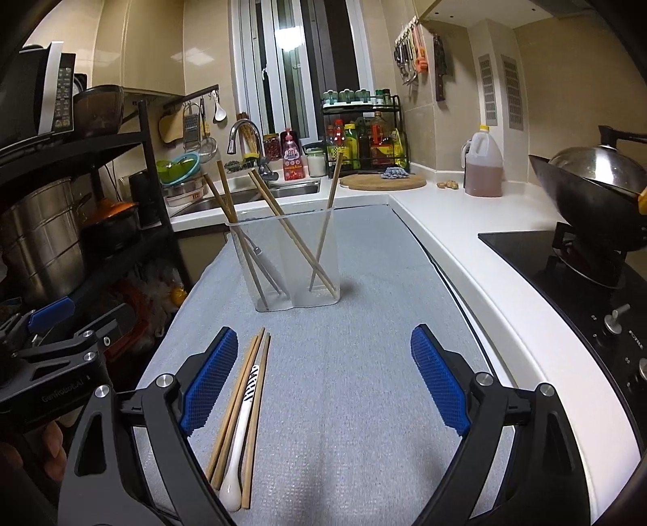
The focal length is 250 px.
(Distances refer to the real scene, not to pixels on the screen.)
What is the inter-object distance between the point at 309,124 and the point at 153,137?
3.124ft

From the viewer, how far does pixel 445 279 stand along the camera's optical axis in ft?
1.312

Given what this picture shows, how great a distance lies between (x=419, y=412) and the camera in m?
0.208

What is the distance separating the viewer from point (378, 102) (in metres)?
1.023

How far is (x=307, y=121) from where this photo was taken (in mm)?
1253

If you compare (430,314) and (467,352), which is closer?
(467,352)

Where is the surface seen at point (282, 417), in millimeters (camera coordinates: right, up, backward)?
(-44, -162, -225)

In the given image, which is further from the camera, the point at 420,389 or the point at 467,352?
the point at 467,352

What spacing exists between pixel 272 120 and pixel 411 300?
4.394ft

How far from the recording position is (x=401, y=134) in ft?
3.460

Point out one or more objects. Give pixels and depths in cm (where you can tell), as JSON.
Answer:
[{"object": "grey mat", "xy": [356, 384], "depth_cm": 25.5}, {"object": "oil jug", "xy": [483, 166], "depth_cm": 64.4}, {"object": "wok", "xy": [586, 194]}, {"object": "white counter", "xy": [464, 226], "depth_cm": 48.0}, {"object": "clear two-compartment plastic holder", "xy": [291, 263]}, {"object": "black-striped handle", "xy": [242, 429], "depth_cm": 20.6}]

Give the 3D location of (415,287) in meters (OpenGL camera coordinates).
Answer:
(0.155, -0.038, -0.397)

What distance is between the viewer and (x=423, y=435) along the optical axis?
18.5 centimetres

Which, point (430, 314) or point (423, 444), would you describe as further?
point (430, 314)

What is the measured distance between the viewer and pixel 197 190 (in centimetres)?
120.8

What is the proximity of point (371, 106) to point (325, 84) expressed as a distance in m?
0.357

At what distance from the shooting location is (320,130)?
4.164ft

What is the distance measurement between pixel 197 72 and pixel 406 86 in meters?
1.171
